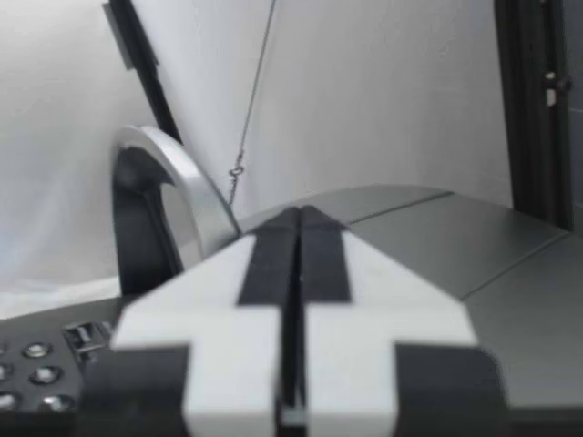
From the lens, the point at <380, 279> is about 80 millimeters away.
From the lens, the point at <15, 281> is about 857 millimeters away.
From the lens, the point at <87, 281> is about 870 millimeters away.
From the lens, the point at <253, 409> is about 58 millimeters away.
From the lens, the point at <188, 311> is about 72 millimeters away.
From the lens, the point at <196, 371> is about 62 millimeters away.
